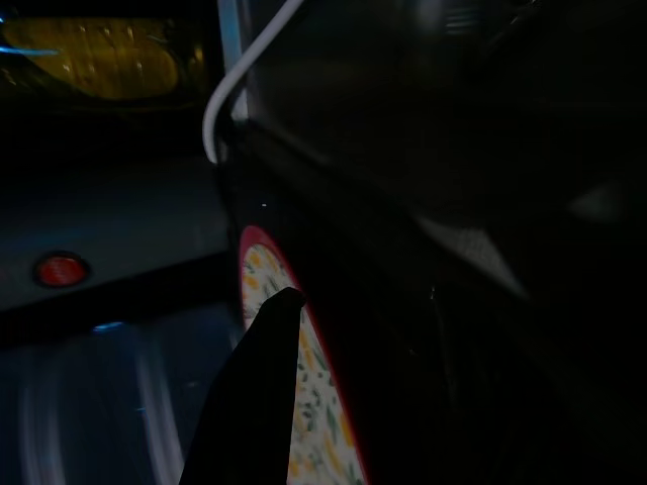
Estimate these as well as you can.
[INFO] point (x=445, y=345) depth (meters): 0.089
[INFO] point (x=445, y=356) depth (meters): 0.088
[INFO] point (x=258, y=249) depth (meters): 0.215
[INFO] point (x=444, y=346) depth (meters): 0.089
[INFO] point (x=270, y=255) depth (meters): 0.201
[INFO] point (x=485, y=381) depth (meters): 0.076
